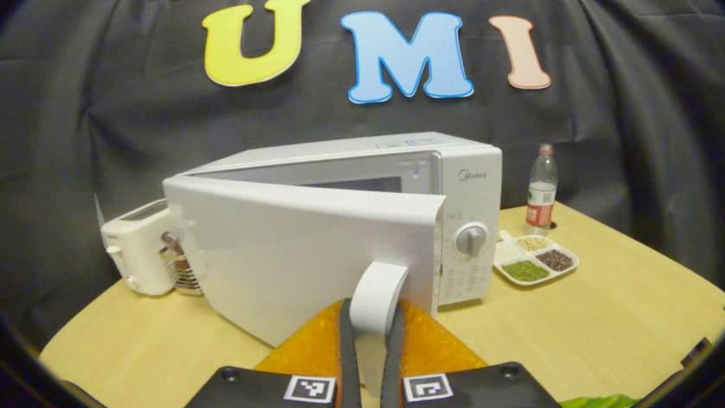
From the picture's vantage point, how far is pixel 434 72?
2.202 ft

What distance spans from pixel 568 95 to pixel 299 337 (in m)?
1.033

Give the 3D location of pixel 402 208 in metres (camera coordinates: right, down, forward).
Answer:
(0.020, 0.003, 0.134)

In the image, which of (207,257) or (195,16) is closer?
(207,257)

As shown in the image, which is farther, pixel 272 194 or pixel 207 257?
pixel 207 257

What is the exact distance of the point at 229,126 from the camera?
669 mm

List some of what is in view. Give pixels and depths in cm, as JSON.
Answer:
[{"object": "microwave", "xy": [469, 206], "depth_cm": 31.6}]

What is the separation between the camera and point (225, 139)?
2.225 feet

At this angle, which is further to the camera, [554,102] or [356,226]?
[554,102]

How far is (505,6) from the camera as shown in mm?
604

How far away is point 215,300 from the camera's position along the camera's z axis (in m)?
0.331

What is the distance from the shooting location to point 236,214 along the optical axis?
0.642 ft

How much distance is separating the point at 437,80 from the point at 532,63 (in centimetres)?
36.1

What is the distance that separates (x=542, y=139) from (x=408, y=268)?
829mm

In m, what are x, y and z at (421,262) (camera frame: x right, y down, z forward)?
(0.029, 0.034, 0.133)

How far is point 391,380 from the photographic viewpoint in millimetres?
76

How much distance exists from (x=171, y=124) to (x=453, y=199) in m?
0.787

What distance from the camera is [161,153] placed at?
0.659 m
